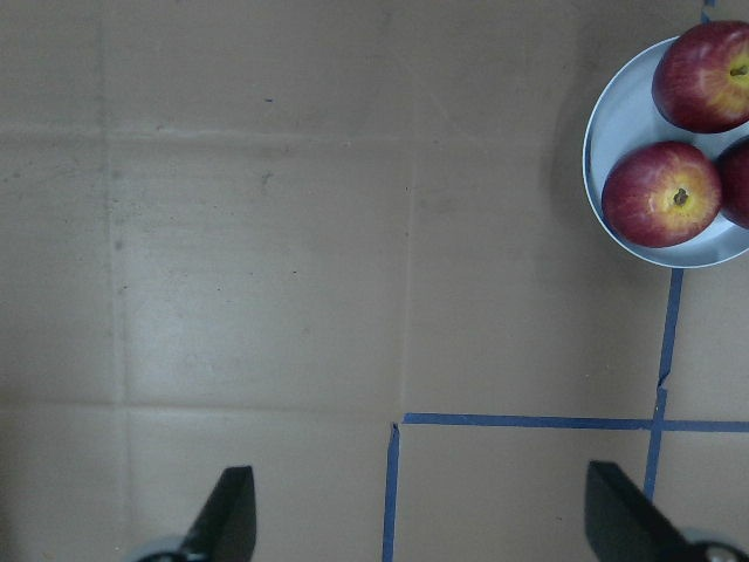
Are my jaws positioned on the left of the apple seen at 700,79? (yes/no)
yes
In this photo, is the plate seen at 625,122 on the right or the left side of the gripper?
right
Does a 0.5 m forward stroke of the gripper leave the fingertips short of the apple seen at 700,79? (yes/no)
no
